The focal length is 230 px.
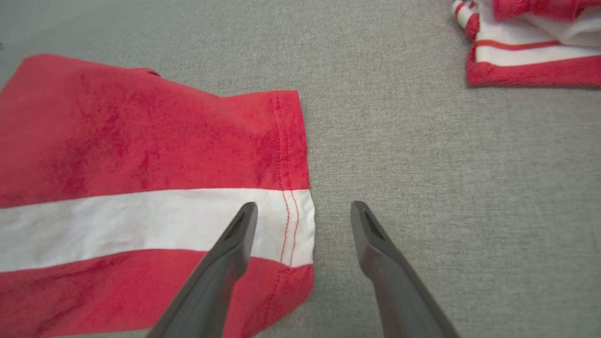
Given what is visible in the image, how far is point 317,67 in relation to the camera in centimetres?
16.0

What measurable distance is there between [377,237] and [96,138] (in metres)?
0.152

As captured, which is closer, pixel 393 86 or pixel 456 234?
pixel 456 234

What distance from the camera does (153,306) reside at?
0.419 feet

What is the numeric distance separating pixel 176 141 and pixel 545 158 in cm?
19.6

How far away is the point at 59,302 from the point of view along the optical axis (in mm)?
127

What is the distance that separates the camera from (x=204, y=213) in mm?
136

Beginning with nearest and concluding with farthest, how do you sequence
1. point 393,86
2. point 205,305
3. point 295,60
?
point 205,305 → point 393,86 → point 295,60

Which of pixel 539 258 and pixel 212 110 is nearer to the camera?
pixel 539 258

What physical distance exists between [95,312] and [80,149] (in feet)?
0.311

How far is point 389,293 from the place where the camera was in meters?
0.065

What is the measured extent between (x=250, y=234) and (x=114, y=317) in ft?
0.358

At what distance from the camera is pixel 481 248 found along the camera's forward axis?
0.107 m

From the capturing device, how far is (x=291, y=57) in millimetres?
168

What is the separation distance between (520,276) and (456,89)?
0.340ft

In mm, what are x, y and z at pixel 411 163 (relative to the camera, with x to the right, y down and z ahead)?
(61, -14, 125)

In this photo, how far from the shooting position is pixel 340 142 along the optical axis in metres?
0.137

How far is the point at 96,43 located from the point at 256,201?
29.2cm

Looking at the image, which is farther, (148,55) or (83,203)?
(148,55)

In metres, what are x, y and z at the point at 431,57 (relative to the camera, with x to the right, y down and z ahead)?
(0.083, -0.084, 0.144)

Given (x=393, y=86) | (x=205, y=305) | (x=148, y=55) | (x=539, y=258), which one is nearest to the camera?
(x=205, y=305)

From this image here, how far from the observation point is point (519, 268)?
0.331 ft

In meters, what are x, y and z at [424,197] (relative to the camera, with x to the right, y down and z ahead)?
(0.064, 0.004, 0.119)
